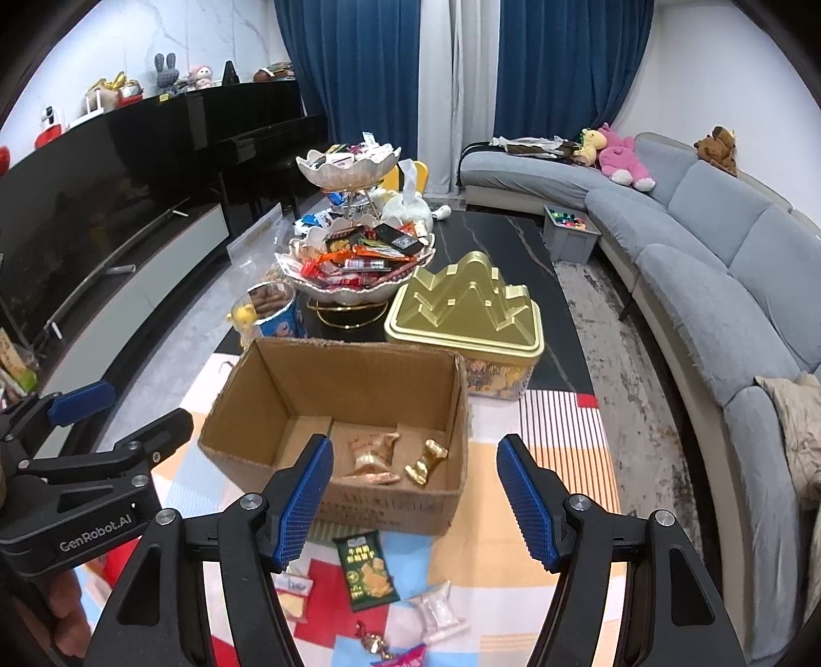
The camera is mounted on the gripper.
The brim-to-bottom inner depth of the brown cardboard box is 5.6 inches.
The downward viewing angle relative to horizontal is 42 deg.
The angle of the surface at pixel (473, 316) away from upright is 20 deg.
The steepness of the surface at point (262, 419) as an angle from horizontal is 89 deg.
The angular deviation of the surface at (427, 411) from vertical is 2 deg.
